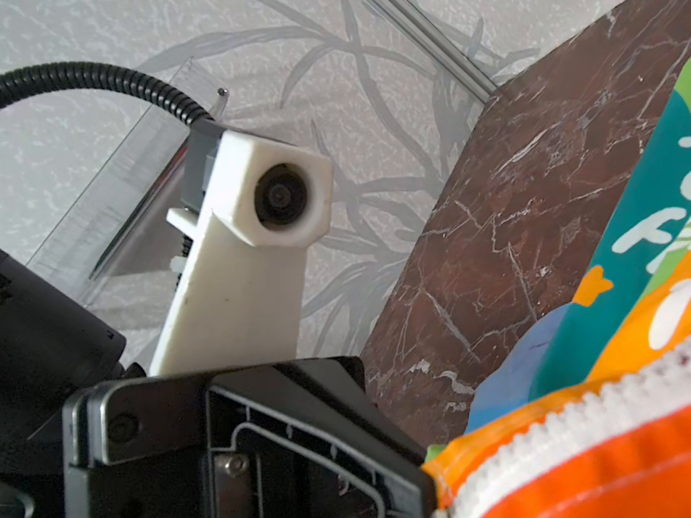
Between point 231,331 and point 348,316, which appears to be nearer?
point 231,331

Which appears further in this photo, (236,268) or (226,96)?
(226,96)

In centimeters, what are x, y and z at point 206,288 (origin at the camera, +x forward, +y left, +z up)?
(17.8, 4.3, -1.0)

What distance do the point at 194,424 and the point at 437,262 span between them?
1.735ft

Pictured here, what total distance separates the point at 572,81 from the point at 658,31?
0.13 m

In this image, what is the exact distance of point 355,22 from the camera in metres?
0.85

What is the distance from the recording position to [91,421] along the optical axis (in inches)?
5.95

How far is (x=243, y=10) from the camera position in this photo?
80.7 centimetres

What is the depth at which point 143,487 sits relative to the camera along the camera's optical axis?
154 mm

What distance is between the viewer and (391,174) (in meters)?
0.85

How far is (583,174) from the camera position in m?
0.44

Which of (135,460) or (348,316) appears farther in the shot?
(348,316)

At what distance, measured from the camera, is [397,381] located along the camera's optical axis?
0.58 meters

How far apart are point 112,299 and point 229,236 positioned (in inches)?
24.71

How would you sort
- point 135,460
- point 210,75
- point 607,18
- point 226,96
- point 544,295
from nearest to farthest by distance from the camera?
point 135,460, point 544,295, point 607,18, point 226,96, point 210,75

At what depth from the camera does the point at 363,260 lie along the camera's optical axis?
83.2 cm

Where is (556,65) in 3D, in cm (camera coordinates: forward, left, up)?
(63.5, -28.7, 24.8)

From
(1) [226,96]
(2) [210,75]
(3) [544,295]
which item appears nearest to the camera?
(3) [544,295]

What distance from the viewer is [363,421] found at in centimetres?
14.3

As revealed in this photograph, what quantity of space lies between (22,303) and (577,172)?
1.389ft

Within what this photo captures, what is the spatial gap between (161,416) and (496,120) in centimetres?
69.7

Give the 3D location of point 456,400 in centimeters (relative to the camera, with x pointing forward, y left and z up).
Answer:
(44.0, -10.4, -12.4)

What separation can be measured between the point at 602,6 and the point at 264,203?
650 millimetres
